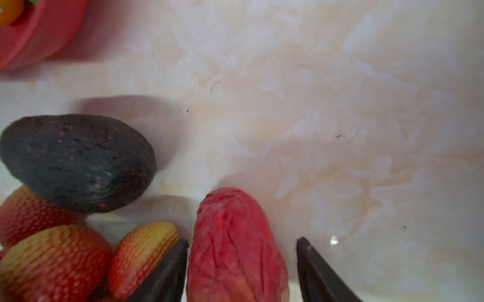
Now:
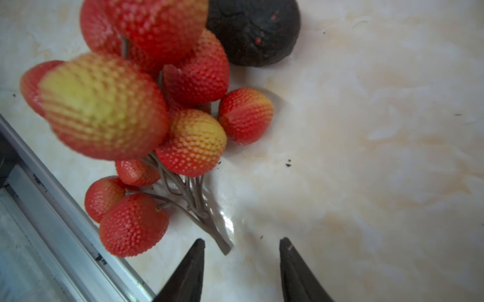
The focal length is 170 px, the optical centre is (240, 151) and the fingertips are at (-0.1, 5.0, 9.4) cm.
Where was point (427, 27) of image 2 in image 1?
[276, 63]
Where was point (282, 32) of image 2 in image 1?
[120, 186]
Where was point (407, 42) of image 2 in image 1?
[265, 85]
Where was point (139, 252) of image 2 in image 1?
out of view
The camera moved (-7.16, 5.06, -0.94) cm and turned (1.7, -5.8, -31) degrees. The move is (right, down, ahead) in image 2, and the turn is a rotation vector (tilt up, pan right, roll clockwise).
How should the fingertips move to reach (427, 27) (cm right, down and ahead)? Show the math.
Same point in image 1: (276, 63)
Lens distortion: small
Without the rotation = (276, 63) rotated by (-1.7, 5.8, 31) degrees = (334, 102)
Disparity in x = 334 - 427 = -93 px
Pixels from centre = 334 - 240 = 94 px
Depth = (focal length * move right - pixels from centre * move ahead) / disparity = (170 * (-7.16) - 94 * (-0.94)) / (-93) = (-1217.2 - (-88.36)) / (-93) = -1128.84 / (-93) = 12.1 cm
Right of the camera ≈ 13.4 cm
Down from the camera ≈ -8.3 cm
From the fingertips = (right, down, depth) - fingertips = (13.4, -8.3, 12.1) - (-0.1, 5.0, 9.4) = (13.5, -13.3, 2.7) cm
Between the fingers? no
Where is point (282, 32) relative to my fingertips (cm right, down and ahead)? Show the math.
Same point in image 1: (120, 186)
Lens distortion: small
Without the rotation = (120, 186) rotated by (-1.7, 5.8, 31) degrees = (141, 130)
Disparity in x = 141 - 282 = -141 px
Pixels from centre = 141 - 240 = -99 px
Depth = (focal length * move right - pixels from centre * move ahead) / disparity = (170 * (-7.16) - (-99) * (-0.94)) / (-141) = (-1217.2 - 93.06) / (-141) = -1310.26 / (-141) = 9.3 cm
Right of the camera ≈ 2.3 cm
Down from the camera ≈ -6.1 cm
From the fingertips = (right, down, depth) - fingertips = (2.3, -6.1, 9.3) - (-0.1, 5.0, 9.4) = (2.4, -11.1, -0.1) cm
Between the fingers? no
